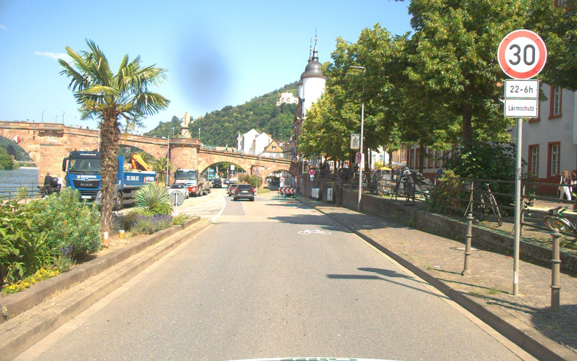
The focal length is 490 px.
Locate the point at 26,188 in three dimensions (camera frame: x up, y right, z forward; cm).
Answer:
(-72, -1839, 3350)

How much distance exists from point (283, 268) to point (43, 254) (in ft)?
12.3

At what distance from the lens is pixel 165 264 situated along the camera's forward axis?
888 cm

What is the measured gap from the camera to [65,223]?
23.7 ft

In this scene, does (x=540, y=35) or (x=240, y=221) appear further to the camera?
(x=240, y=221)

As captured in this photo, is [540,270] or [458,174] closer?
[540,270]

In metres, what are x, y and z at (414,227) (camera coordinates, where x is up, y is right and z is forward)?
(-1.54, 3.94, 15.71)

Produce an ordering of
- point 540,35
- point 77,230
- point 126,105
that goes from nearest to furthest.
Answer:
point 540,35, point 77,230, point 126,105

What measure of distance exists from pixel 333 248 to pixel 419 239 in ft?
7.82

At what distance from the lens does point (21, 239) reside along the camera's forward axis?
5736 mm

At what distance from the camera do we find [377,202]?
21969 mm

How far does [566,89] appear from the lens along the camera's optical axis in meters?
13.2

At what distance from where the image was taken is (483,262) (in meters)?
8.46

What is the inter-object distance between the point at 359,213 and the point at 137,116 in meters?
14.4

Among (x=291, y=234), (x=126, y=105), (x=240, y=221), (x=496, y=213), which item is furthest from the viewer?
(x=240, y=221)

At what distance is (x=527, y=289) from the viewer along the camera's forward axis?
6354 millimetres

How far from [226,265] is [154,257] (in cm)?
137

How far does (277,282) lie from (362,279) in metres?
1.34

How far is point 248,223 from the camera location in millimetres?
18110

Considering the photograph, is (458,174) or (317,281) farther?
(458,174)

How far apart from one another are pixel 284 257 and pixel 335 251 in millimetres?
1527

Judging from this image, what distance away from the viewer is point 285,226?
16747 millimetres

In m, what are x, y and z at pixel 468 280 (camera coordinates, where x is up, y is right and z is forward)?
(-1.41, 2.54, 7.00)
